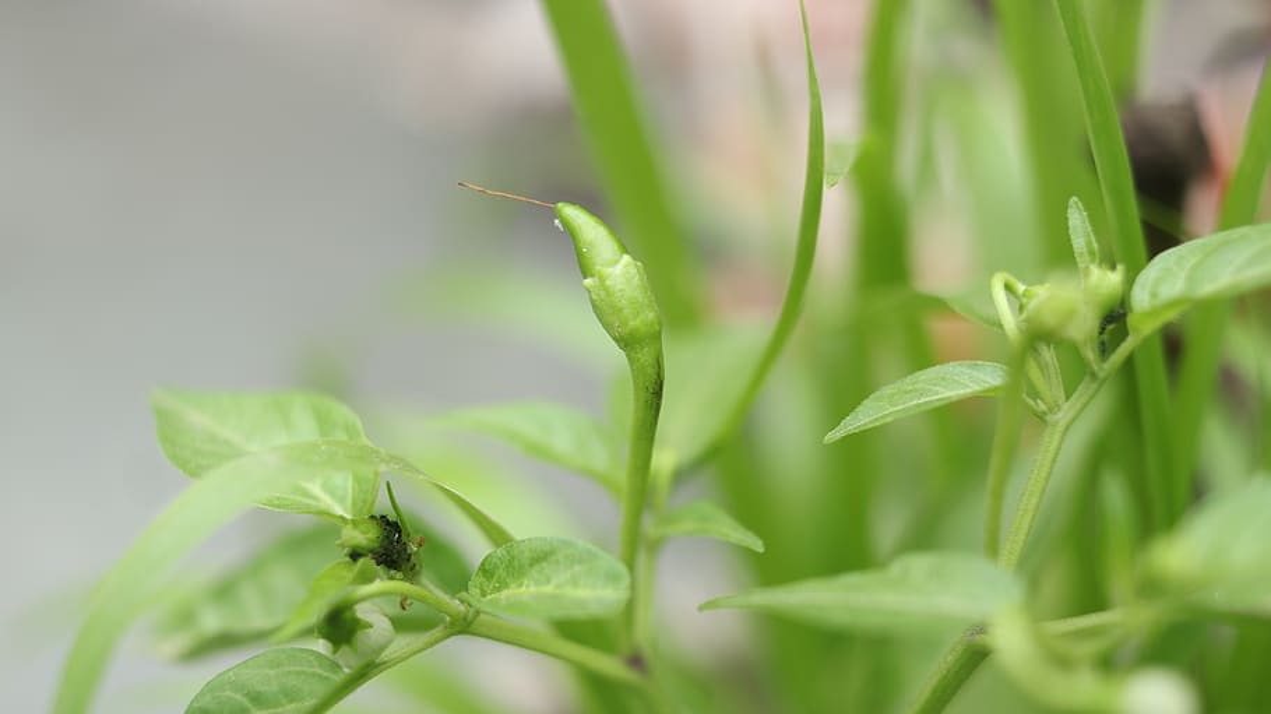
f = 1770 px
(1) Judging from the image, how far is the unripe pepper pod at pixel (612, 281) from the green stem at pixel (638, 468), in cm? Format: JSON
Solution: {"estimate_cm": 2.0}
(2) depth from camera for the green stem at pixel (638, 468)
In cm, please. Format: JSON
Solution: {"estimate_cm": 17.0}
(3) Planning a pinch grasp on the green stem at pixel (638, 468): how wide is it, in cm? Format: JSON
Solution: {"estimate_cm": 0.2}
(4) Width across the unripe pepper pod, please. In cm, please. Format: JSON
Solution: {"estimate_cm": 0.6}
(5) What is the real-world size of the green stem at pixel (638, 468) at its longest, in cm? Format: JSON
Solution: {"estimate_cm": 2.9}
